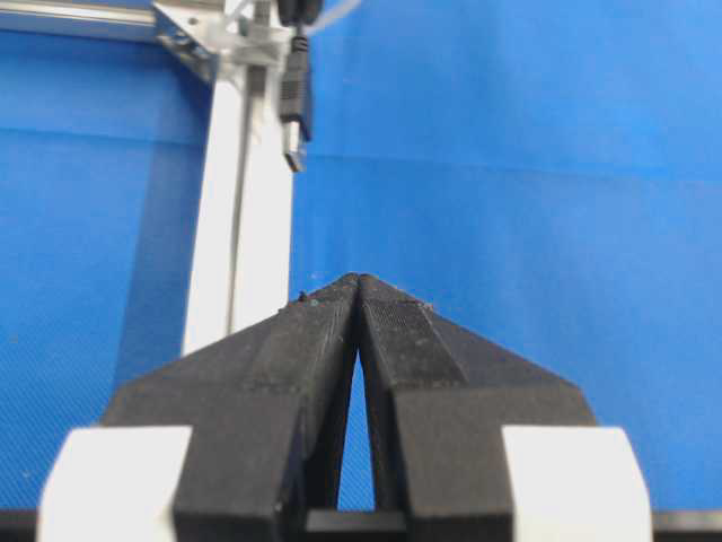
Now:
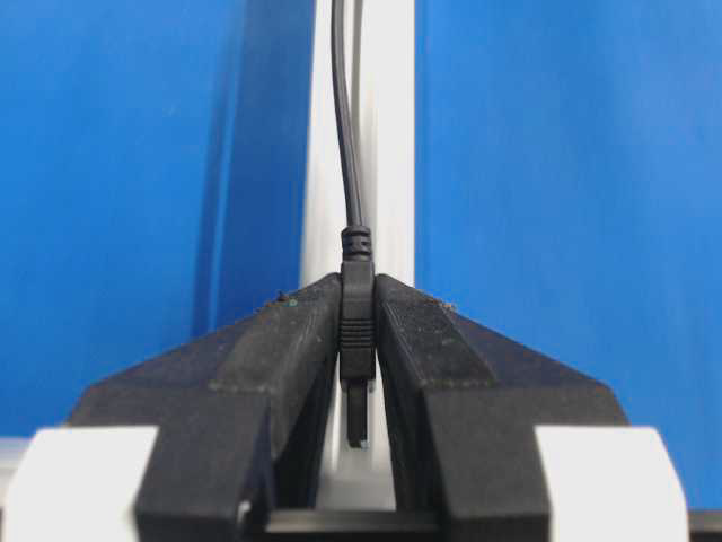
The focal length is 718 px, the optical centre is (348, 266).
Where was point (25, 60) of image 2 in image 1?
out of view
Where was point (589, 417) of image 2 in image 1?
on the gripper
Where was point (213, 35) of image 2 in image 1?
[91, 376]
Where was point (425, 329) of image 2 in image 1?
on the gripper
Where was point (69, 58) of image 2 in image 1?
out of view
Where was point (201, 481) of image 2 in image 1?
on the gripper
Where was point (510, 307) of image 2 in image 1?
out of view
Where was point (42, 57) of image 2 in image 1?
out of view
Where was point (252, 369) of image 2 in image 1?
on the gripper
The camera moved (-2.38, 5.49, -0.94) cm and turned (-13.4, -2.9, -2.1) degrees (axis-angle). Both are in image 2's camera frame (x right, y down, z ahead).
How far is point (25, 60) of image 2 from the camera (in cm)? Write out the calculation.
Same point in image 1: out of view, so can't triangulate
Estimated depth ≈ 22.5 cm
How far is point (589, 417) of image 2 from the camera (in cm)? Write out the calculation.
Same point in image 1: it moves with the camera, so can't triangulate
Estimated depth ≈ 6.9 cm
